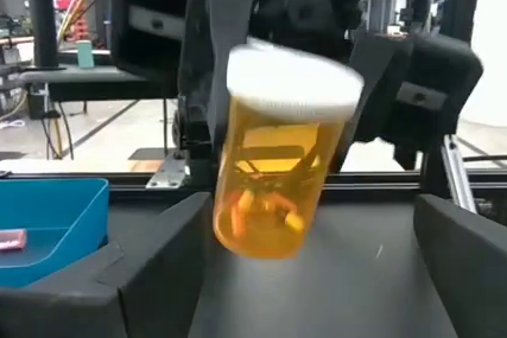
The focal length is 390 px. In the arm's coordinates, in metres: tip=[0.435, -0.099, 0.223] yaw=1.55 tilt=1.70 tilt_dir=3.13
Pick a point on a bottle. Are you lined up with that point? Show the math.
Bottle: at (272, 163)
Where the gripper would land if lowered straight down: below the picture
Error right in the picture ~ -0.013 m
Error up in the picture ~ 0.015 m
Picture right, in the arm's axes = (cos(yaw), sin(yaw)) = (cos(1.55), sin(1.55)) = (0.021, 1.000)
Picture up, in the arm's axes = (-sin(yaw), cos(yaw)) = (-1.000, 0.021)
Move = error right * picture right + error up * picture up = -0.013 * (0.021, 1.000) + 0.015 * (-1.000, 0.021) = (-0.015, -0.013) m
Goal = tip + move = (0.435, -0.099) + (-0.015, -0.013) = (0.420, -0.112) m
Length of the move = sqrt((-0.015)**2 + (-0.013)**2) = 0.01985 m
Lined up (within 0.02 m)? 0.01985 < 0.02, so yes
